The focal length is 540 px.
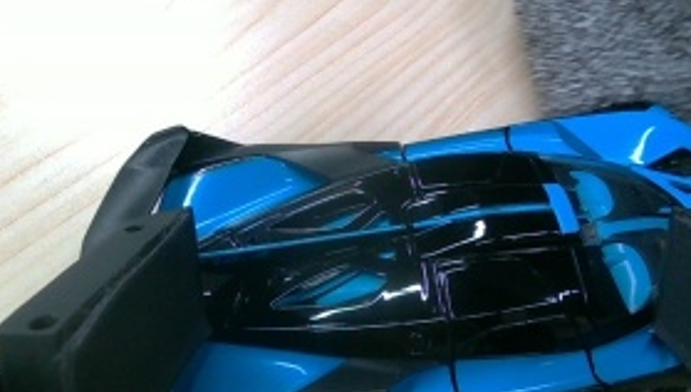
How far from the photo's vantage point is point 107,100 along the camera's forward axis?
0.572 ft

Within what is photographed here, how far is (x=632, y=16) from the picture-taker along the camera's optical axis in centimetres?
14.6

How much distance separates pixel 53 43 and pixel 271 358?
155mm

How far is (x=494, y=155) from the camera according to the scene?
0.12m

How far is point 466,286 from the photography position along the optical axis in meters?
0.10

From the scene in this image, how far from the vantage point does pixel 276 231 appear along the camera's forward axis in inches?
4.19

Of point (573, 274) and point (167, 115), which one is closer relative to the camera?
point (573, 274)

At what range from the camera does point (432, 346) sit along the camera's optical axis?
94mm

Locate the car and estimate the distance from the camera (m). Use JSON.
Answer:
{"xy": [444, 301], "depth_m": 0.095}

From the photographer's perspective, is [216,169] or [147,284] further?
[216,169]

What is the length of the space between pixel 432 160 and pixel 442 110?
0.05 metres

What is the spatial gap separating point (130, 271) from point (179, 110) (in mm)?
110

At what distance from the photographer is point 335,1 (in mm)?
200

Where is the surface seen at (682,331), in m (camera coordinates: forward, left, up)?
(0.079, -0.052, -0.021)

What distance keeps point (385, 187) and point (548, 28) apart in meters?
0.08

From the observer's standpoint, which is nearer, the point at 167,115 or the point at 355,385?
the point at 355,385

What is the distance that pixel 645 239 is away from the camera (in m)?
0.10

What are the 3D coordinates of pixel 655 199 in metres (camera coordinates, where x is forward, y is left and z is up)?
(0.105, -0.063, -0.001)
